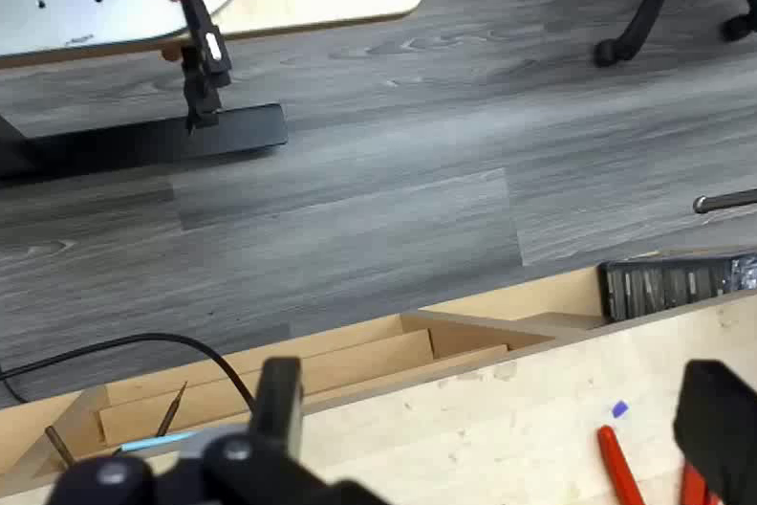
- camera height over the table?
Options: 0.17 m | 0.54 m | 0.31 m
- 0.54 m
